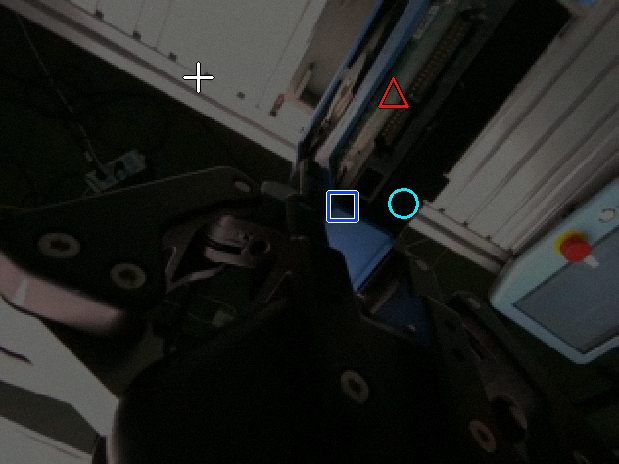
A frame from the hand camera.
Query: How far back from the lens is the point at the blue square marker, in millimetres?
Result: 129 mm.
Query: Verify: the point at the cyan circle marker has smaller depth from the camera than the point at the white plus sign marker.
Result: Yes.
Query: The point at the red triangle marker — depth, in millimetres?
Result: 125 mm.
